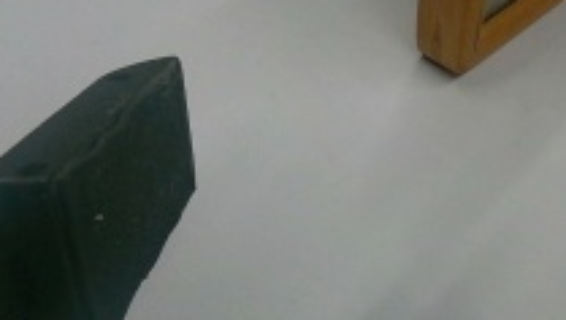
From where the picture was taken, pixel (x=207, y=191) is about 18 centimetres away.
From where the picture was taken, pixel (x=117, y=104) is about 8 centimetres away.
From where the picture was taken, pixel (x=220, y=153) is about 19 centimetres away.
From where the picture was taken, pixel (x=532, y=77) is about 21 centimetres away.
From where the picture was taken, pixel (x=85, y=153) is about 7 centimetres away.
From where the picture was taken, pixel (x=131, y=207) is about 8 centimetres away.
